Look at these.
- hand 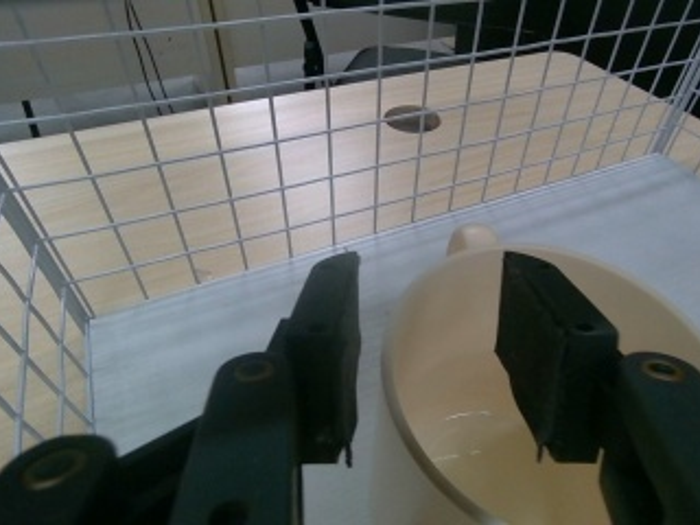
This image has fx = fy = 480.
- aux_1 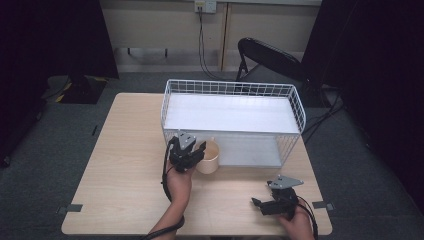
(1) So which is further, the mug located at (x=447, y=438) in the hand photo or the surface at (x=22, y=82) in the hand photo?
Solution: The surface at (x=22, y=82) in the hand photo.
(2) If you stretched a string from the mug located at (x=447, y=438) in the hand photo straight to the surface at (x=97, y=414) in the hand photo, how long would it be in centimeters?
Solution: 14.1cm.
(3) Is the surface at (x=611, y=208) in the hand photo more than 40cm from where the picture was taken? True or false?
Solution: False.
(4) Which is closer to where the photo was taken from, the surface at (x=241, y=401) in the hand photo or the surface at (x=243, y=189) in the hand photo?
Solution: The surface at (x=241, y=401) in the hand photo.
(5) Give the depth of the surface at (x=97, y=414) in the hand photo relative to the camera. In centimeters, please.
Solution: 19.9cm.
